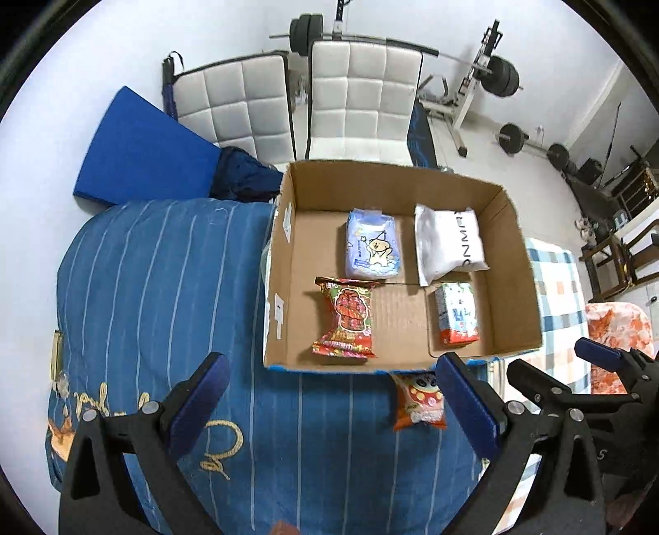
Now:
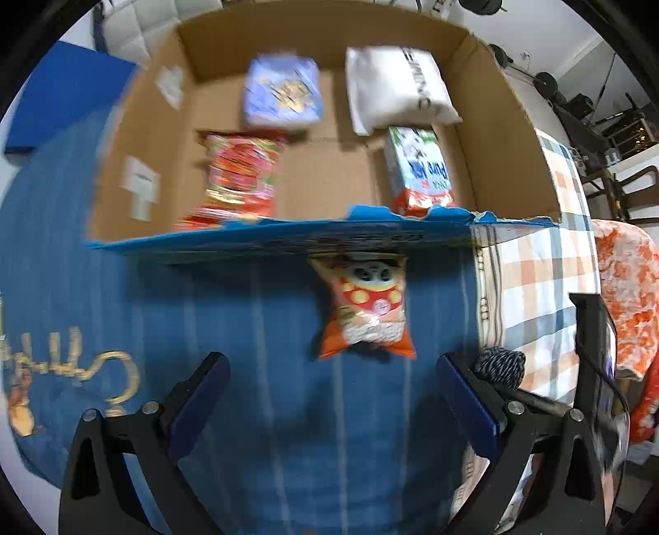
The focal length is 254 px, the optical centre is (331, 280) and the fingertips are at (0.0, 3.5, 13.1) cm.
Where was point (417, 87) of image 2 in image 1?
[463, 252]
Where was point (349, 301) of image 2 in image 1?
[414, 399]
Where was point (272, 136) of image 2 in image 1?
[367, 284]
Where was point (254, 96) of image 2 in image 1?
[354, 250]
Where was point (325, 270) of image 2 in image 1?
[400, 380]
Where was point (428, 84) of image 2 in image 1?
[470, 248]
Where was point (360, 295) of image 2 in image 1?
[420, 395]
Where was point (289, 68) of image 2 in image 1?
[377, 226]
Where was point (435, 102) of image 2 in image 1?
[474, 261]
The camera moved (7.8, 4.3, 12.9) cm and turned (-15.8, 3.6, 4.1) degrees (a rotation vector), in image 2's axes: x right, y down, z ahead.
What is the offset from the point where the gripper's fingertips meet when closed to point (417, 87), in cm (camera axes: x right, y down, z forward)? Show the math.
Match in image 1: (463, 252)
Lens distortion: too large to triangulate
Depth ≈ 17.9 cm
Right of the camera ≈ 8.1 cm
Down from the camera ≈ -18.4 cm
Offset = (right, down, depth) - fingertips = (8.1, -18.4, 17.9) - (0.0, 3.5, 13.1) = (8.1, -21.9, 4.8) cm
Between the fingers? no
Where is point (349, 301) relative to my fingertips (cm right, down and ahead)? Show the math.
Match in image 1: (414, 399)
Lens distortion: too large to triangulate
Depth ≈ 18.3 cm
Right of the camera = (x - centre x) · depth / focal length = (349 - 331) · 18.3 / 254 = 1.3 cm
Down from the camera = (y - centre y) · depth / focal length = (301 - 280) · 18.3 / 254 = 1.5 cm
Offset = (right, down, depth) - fingertips = (1.3, 1.5, 18.3) - (0.0, 3.5, 13.1) = (1.3, -2.0, 5.2) cm
Between the fingers? no
